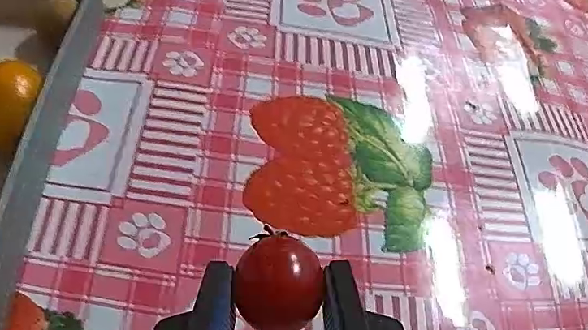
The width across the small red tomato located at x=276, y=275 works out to 2 cm.
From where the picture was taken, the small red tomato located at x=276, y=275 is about 11 cm away.
